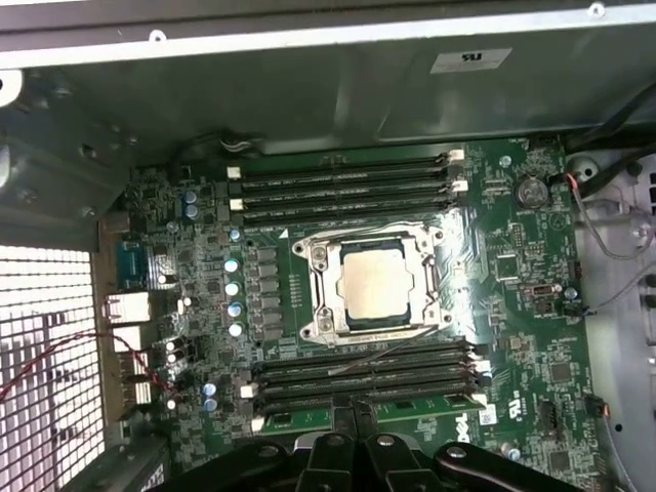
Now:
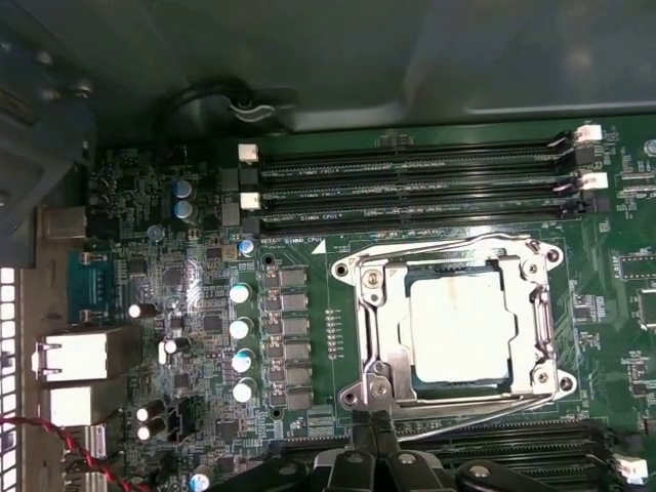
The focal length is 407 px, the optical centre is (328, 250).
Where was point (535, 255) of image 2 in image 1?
[426, 235]
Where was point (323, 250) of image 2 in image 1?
[286, 235]
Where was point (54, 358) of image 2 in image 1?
[115, 308]
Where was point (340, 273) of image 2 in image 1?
[298, 250]
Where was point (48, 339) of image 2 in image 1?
[110, 297]
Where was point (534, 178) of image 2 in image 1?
[426, 184]
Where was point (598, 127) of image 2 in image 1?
[462, 151]
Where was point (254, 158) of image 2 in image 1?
[238, 176]
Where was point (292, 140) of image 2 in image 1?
[264, 161]
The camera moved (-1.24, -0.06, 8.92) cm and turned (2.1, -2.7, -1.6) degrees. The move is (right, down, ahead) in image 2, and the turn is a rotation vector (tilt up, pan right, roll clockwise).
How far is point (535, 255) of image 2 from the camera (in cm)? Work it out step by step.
Match in image 1: (426, 235)
Lens distortion: small
Without the rotation = (426, 235) rotated by (-2.1, 2.7, 1.6) degrees = (447, 253)
Disparity in x = 447 - 535 = -88 px
Pixels from centre = 447 - 328 = 119 px
Depth = (focal length · move right - pixels from centre · move ahead) / disparity = (407 · (-1.24) - 119 · 8.92) / (-88) = (-504.68 - 1061.48) / (-88) = -1566.16 / (-88) = 17.8 cm
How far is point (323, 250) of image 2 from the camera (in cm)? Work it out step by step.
Match in image 1: (286, 235)
Lens distortion: small
Without the rotation = (286, 235) rotated by (-2.1, 2.7, 1.6) degrees = (306, 249)
Disparity in x = 306 - 323 = -17 px
Pixels from centre = 306 - 328 = -22 px
Depth = (focal length · move right - pixels from centre · move ahead) / disparity = (407 · (-1.24) - (-22) · 8.92) / (-17) = (-504.68 - (-196.24)) / (-17) = -308.44 / (-17) = 18.1 cm
